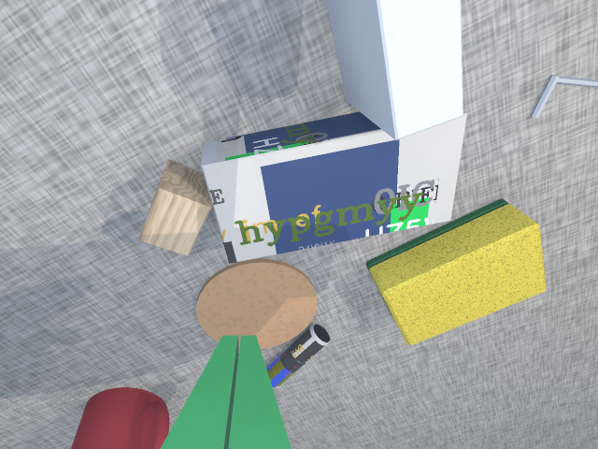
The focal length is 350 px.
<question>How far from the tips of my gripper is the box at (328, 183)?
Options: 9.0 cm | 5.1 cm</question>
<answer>9.0 cm</answer>
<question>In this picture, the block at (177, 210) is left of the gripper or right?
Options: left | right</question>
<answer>left</answer>
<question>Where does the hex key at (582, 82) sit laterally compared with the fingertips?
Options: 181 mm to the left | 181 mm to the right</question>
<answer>181 mm to the right</answer>
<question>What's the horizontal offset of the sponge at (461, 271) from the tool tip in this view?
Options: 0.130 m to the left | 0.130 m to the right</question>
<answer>0.130 m to the right</answer>
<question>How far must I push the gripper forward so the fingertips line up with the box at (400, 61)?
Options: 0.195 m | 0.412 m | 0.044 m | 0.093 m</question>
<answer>0.044 m</answer>
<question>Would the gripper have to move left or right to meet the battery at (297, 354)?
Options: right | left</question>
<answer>right</answer>
